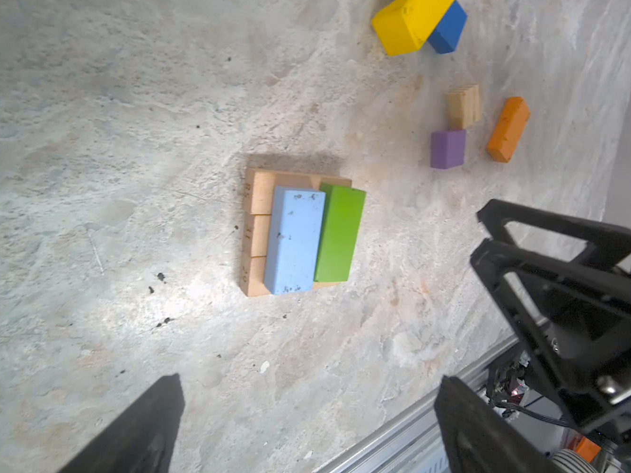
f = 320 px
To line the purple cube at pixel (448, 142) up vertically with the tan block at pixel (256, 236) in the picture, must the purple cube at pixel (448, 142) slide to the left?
Yes
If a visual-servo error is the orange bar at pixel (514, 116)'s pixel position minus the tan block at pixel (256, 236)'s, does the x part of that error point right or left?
Right
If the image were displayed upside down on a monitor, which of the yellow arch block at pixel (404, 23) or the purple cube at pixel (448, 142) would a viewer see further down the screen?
The yellow arch block
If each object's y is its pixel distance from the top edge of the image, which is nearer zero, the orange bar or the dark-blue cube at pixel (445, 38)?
The dark-blue cube
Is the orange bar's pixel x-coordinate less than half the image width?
No
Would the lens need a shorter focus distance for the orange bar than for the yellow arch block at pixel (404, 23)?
No
